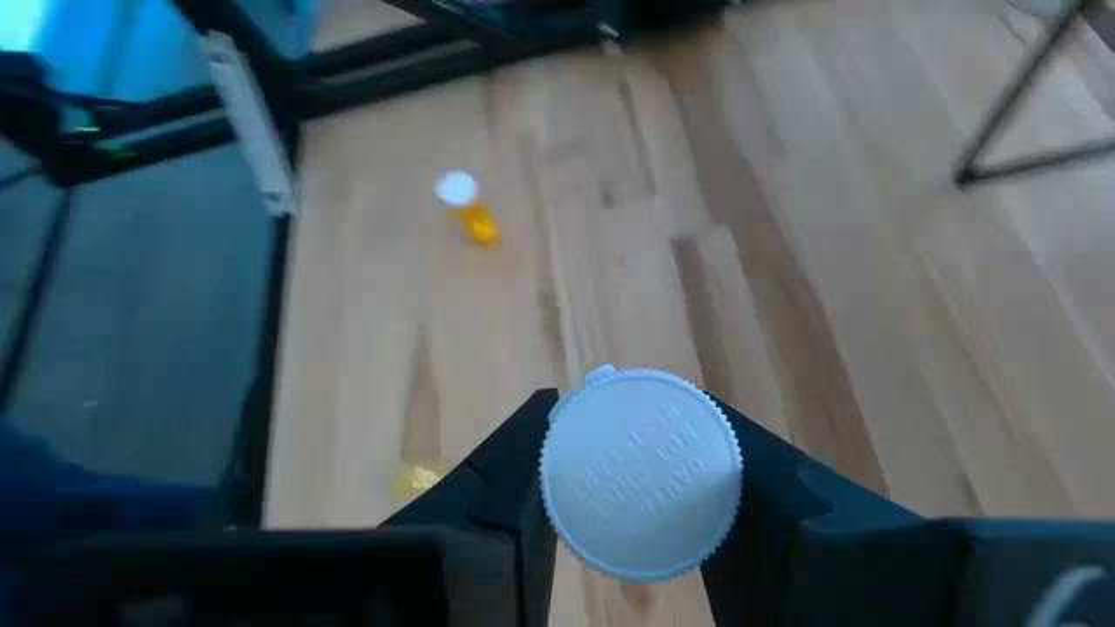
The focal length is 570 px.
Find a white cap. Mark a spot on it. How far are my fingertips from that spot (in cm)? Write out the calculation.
Where the fingertips would meet: at (623, 411), depth ≈ 10.9 cm
White cap: at (640, 471), depth ≈ 7.1 cm
Ahead = object depth − fingertip depth = 7.1 − 10.9 = -3.8 cm
Right of the fingertips ≈ -0.2 cm
Down from the fingertips ≈ 0.1 cm
Distance = √(ahead² + right² + down²) = √((-3.8)² + (-0.2)² + 0.1²) = 3.8 cm
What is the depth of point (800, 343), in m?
0.37
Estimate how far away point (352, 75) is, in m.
0.56
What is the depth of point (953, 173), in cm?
39.8
